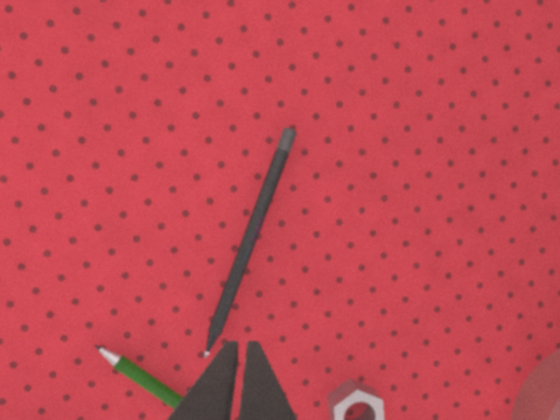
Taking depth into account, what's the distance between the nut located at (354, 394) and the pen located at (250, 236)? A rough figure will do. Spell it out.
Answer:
ten centimetres
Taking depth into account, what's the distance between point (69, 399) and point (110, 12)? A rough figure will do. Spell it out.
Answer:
nineteen centimetres
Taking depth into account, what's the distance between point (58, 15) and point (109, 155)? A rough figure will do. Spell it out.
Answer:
seven centimetres
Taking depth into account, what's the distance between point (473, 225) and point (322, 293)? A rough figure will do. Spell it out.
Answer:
nine centimetres
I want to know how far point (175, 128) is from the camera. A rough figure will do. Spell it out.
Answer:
twenty-two centimetres
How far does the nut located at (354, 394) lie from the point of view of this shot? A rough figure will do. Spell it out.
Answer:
twenty-three centimetres
